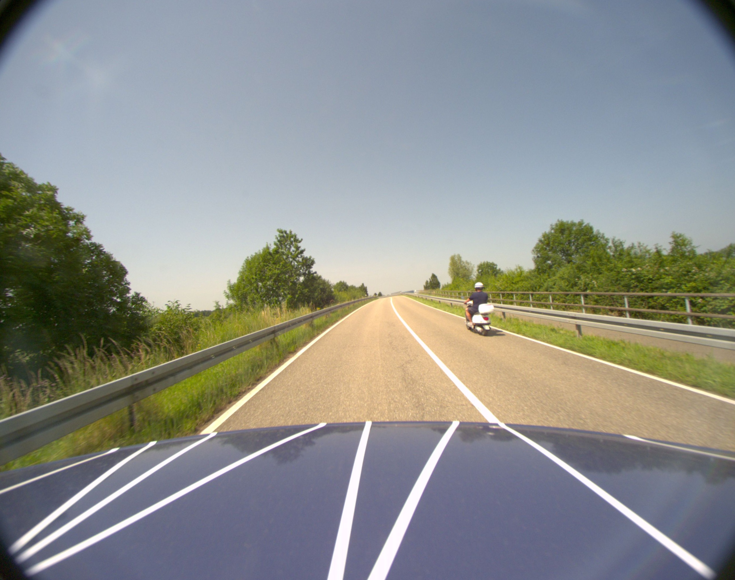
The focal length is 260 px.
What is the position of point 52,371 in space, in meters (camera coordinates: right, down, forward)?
(-6.29, 1.57, 5.14)

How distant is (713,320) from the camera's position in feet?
22.8

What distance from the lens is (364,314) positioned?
18.6 meters

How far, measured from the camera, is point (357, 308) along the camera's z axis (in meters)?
24.3

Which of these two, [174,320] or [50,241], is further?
[174,320]

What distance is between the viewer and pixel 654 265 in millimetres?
9389

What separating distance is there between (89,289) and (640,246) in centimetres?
2066

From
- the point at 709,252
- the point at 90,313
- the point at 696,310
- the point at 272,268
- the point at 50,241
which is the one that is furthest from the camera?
the point at 272,268

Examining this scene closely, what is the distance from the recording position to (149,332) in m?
7.57

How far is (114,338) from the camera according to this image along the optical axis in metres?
7.21

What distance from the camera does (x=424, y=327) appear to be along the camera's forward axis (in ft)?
36.3

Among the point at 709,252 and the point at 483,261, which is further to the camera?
the point at 483,261

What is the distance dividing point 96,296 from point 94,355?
1527 millimetres

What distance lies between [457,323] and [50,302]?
1250 cm

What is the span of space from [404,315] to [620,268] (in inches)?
405

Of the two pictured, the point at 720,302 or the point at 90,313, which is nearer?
the point at 90,313

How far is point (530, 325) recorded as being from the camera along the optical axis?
33.4 feet

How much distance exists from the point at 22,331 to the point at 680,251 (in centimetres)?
1879

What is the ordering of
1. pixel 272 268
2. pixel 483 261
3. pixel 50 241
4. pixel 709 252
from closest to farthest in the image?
pixel 50 241, pixel 709 252, pixel 272 268, pixel 483 261

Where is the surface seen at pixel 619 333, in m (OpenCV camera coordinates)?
(5.27, 0.86, 5.43)

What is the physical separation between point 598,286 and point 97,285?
18.2 m

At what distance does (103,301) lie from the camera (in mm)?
6436

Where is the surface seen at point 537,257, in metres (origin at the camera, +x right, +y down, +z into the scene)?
(12.02, -2.53, 18.41)
